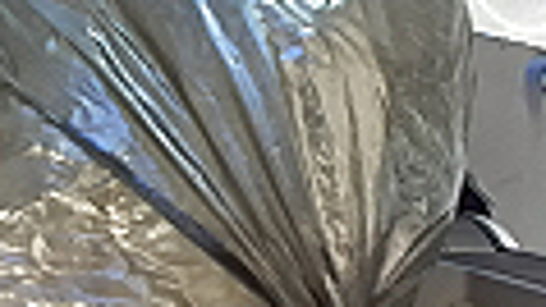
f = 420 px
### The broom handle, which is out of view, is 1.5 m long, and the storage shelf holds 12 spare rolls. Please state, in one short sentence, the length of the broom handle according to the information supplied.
The broom handle is 1.5 m long.

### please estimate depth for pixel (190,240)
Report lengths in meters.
0.125

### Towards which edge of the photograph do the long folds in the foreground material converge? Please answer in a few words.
The bottom edge.

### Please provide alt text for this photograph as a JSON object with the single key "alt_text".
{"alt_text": "Close-up of a shiny, translucent grey-brown plastic bag with folds gathering towards the bottom of the frame."}

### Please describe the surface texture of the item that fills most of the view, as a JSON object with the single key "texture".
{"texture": "shiny and wrinkled, with long folds"}

